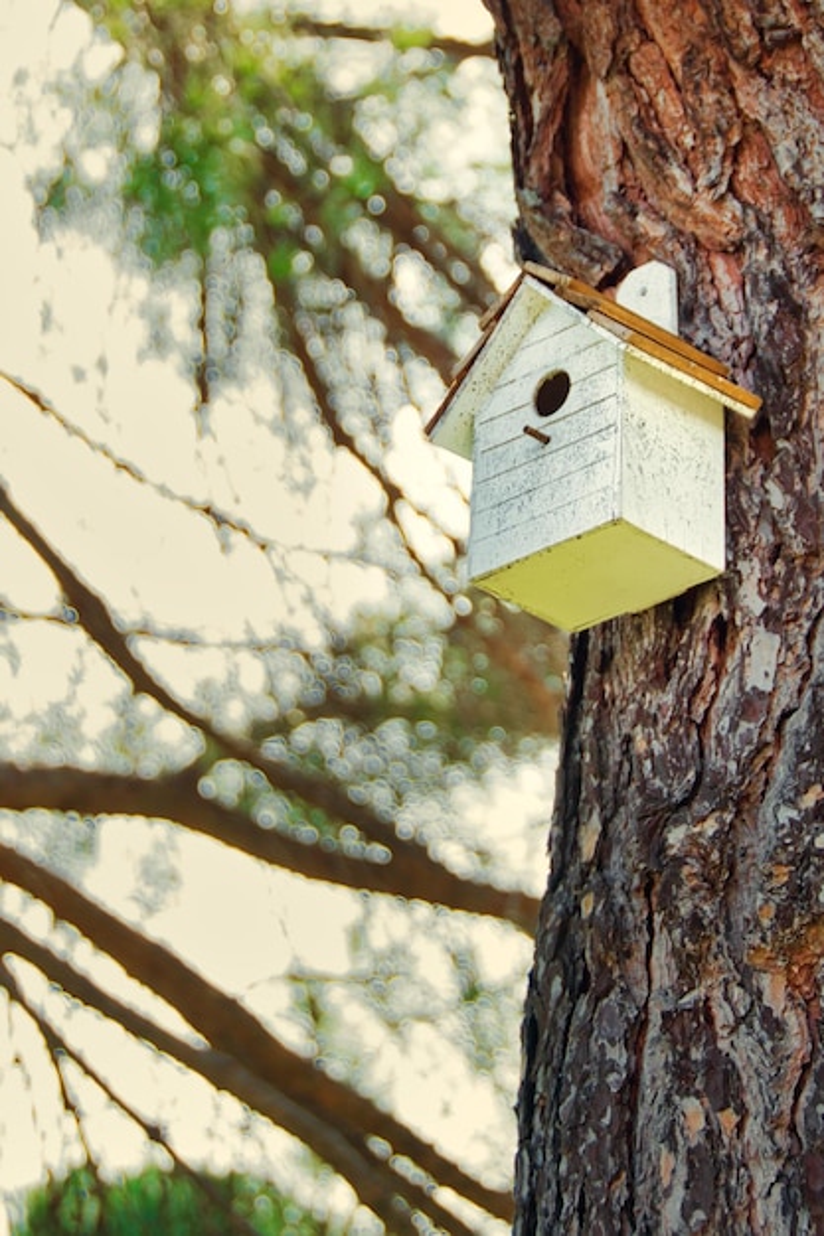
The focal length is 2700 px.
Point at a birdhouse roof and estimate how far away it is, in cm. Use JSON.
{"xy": [597, 314], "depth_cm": 166.6}
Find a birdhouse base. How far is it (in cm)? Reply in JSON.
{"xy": [597, 577], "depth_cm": 165.7}
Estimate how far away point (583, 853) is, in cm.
166.7
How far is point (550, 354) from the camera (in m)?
1.73
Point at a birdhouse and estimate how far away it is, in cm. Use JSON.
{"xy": [589, 449], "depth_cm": 165.3}
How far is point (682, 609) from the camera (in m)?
1.68
